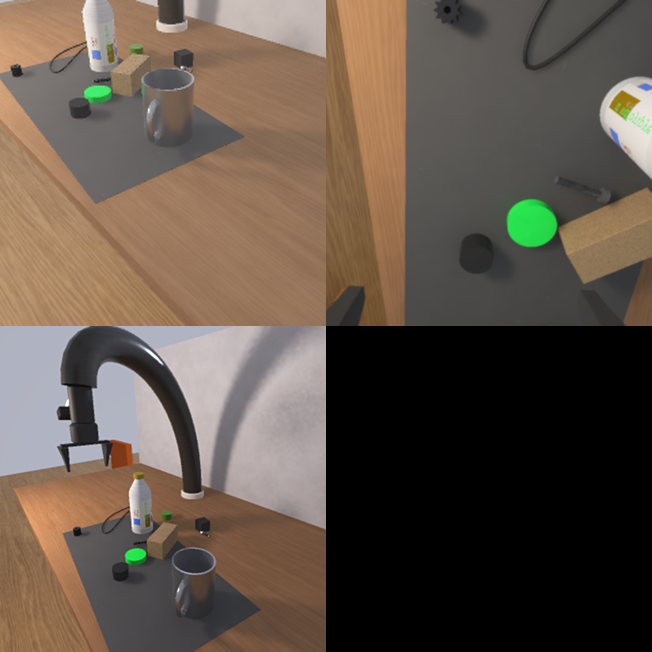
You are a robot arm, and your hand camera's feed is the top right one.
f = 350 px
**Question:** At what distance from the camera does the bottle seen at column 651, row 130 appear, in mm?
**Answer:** 244 mm

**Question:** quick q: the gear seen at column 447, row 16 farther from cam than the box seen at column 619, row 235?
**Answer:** nope

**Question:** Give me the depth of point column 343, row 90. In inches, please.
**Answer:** 45 in

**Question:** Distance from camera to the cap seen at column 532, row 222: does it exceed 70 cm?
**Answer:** nope

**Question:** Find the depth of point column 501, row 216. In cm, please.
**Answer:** 39 cm

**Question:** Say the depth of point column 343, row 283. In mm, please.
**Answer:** 1458 mm

